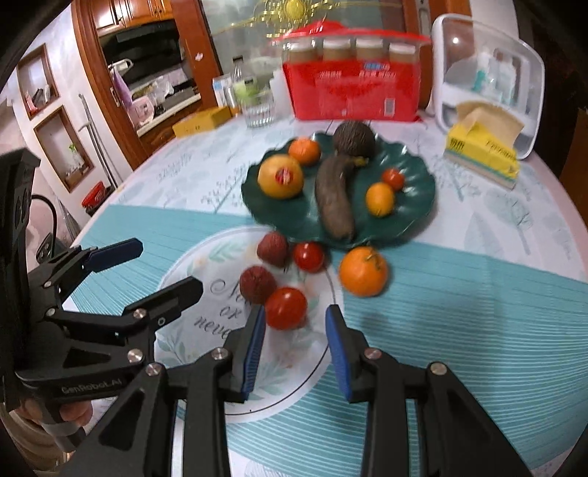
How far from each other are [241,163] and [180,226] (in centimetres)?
16.2

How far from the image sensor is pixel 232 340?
89 mm

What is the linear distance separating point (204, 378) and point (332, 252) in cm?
17.2

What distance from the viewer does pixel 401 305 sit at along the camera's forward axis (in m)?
0.170

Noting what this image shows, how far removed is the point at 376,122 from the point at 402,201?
293 mm

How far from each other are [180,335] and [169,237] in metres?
0.153

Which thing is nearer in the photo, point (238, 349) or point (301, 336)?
point (238, 349)

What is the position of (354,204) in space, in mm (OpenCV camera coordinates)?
(67, -53, 243)

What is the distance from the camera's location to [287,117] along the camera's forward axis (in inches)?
19.67

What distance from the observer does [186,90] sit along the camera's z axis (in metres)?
1.309

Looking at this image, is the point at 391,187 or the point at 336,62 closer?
the point at 391,187

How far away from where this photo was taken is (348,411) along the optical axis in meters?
0.127

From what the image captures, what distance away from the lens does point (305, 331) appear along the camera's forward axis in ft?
0.566

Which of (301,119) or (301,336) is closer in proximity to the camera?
(301,336)

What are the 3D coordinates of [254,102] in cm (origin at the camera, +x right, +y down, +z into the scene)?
(-9.5, -35.4, 44.0)

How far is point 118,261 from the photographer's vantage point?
0.150 meters

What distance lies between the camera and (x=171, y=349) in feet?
0.581

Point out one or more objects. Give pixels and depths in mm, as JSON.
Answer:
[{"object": "loose orange mandarin", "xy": [363, 270], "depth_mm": 163}, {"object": "larger red tomato", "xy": [286, 307], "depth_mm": 160}]
